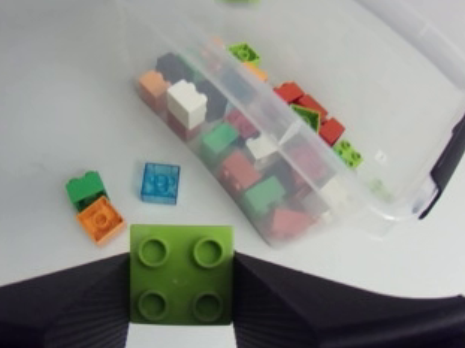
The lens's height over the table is 295 mm.
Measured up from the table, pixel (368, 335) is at 251 mm.
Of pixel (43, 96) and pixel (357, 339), pixel (357, 339) is higher.
